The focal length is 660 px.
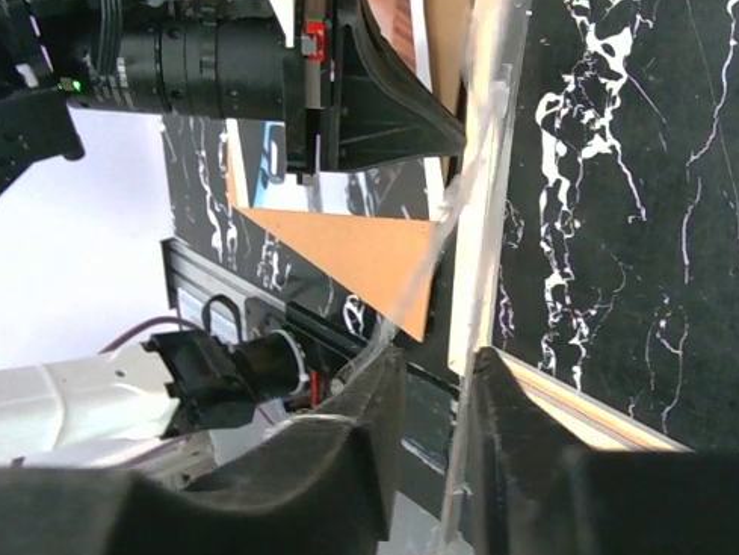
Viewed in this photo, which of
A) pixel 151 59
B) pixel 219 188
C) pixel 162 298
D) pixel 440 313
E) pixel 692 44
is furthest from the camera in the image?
pixel 162 298

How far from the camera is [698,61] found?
0.284 metres

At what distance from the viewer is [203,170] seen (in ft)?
2.440

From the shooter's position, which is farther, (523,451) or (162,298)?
(162,298)

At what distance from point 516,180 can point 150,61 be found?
0.673 ft

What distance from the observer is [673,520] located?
30mm

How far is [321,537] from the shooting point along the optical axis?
2.43 inches

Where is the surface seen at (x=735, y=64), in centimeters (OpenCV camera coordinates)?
(16.3, -9.5, 27.1)

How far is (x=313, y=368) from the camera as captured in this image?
2.082ft

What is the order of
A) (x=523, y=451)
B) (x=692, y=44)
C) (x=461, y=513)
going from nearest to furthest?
(x=523, y=451) → (x=692, y=44) → (x=461, y=513)

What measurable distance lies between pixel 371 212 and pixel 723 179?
0.275 metres

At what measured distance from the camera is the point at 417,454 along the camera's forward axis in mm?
538

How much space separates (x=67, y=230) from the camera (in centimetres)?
80.0

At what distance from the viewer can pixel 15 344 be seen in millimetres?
805

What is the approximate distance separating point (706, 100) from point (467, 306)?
21.0cm

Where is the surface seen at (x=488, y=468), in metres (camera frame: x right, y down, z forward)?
(0.014, 0.023, 0.076)

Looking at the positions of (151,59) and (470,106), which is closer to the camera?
(151,59)

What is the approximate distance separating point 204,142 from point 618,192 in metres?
0.501

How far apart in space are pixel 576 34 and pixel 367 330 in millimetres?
302

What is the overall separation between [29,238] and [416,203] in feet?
1.680

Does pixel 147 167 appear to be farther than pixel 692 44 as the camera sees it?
Yes

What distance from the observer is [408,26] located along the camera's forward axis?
0.429m

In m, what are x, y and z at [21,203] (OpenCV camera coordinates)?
(-0.369, -0.080, 0.764)
